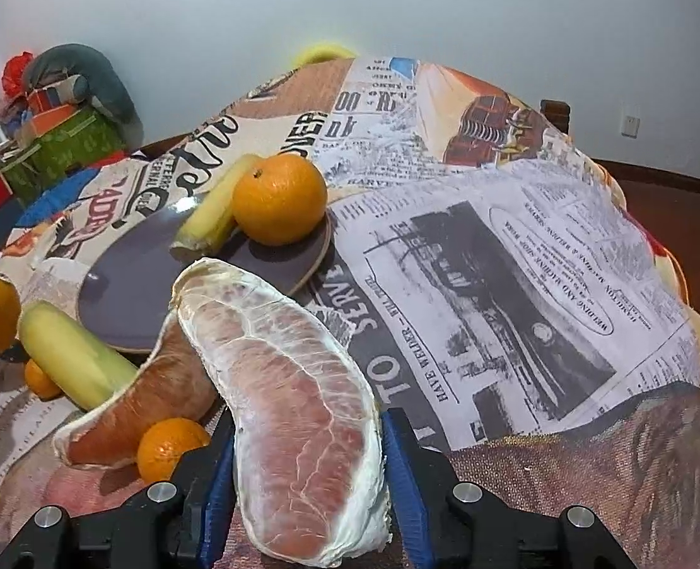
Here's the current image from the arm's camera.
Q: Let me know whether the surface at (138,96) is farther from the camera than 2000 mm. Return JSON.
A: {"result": false}
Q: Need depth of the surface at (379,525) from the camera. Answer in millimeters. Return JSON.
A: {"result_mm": 90}
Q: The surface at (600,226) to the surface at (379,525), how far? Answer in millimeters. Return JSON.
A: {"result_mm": 293}
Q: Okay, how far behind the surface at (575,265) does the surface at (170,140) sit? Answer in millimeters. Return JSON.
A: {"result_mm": 701}
